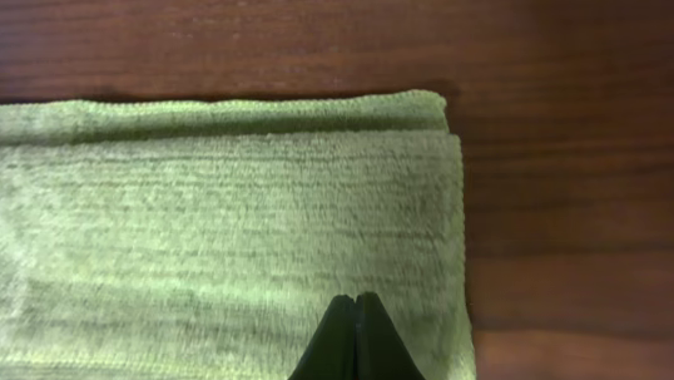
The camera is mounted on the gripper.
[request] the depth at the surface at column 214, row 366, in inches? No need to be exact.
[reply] 6 in
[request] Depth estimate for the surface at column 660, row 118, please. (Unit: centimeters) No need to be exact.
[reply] 14 cm
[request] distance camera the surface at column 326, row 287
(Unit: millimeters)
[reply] 139 mm
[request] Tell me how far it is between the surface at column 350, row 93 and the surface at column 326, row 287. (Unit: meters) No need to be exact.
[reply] 0.07 m
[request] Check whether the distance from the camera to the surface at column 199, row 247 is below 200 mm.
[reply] Yes
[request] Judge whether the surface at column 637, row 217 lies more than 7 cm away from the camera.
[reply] Yes
